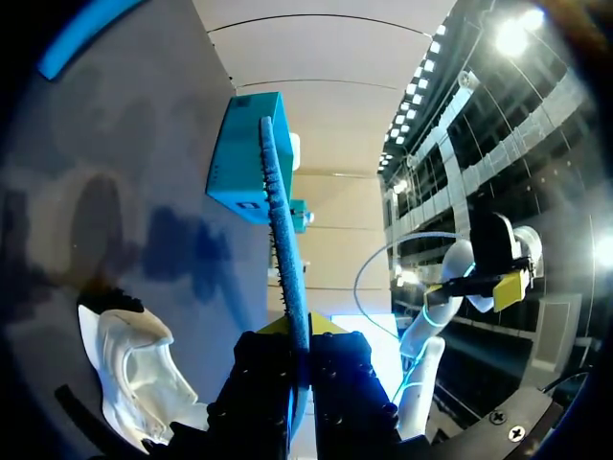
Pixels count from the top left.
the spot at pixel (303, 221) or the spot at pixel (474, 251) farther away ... spot at pixel (303, 221)
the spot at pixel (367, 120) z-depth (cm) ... 202
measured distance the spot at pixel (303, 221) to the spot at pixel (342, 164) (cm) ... 143
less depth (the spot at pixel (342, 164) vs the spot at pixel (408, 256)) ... spot at pixel (342, 164)
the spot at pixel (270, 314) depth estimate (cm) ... 211
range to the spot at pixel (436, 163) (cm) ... 475
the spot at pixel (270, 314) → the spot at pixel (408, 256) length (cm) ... 551
